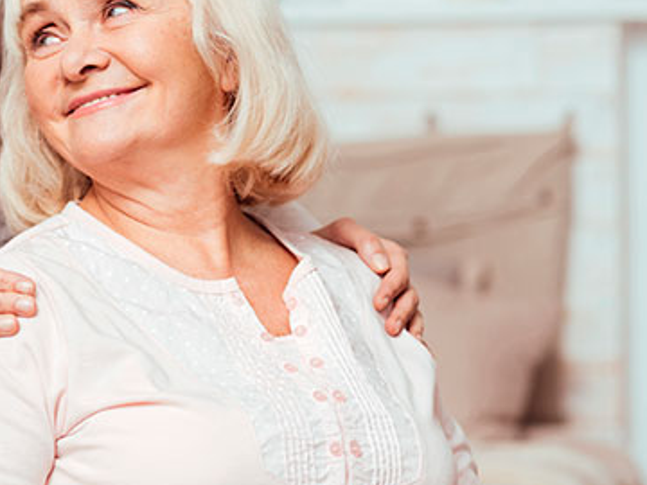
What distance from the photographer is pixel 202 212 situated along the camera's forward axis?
1.54 metres

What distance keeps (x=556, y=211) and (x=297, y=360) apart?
2.27 m

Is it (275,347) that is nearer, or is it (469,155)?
(275,347)

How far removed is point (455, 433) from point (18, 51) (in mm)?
561

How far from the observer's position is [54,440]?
1308mm

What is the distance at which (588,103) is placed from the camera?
3.68 m

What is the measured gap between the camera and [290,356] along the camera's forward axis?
143 centimetres

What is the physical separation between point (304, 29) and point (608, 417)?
3.61 feet

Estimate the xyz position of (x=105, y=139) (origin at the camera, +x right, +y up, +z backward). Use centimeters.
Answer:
(-20, 9, -147)

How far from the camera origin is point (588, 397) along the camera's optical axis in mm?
3684

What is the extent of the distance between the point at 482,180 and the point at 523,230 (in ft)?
0.47

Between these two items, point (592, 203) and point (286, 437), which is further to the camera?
point (592, 203)

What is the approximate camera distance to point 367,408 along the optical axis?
4.66 ft

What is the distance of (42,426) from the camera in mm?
1291

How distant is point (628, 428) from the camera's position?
3.75 meters

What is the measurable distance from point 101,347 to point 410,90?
246cm

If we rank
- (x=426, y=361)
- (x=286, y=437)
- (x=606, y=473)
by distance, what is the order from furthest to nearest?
(x=606, y=473) > (x=426, y=361) > (x=286, y=437)

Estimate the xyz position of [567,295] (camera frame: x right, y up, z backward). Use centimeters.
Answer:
(54, -12, -369)

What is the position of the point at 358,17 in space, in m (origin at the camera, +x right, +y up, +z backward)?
(0.08, 0.51, -3.70)

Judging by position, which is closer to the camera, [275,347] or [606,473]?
[275,347]

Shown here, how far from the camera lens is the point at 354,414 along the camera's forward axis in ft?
4.61

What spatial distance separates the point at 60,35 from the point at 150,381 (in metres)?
0.37

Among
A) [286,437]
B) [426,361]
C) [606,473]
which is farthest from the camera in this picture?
[606,473]
